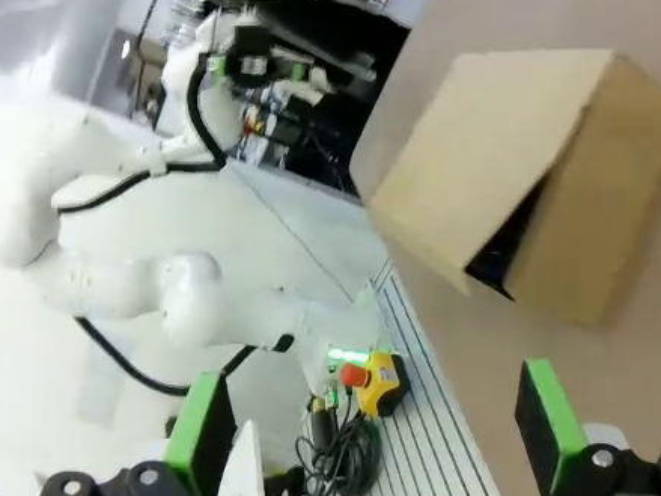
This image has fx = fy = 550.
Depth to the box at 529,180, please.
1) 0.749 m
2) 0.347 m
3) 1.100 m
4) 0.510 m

2)

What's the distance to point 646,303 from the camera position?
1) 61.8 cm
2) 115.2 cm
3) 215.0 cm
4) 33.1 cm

4)

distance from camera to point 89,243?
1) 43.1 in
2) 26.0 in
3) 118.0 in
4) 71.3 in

4)

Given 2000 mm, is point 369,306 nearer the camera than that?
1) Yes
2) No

1)

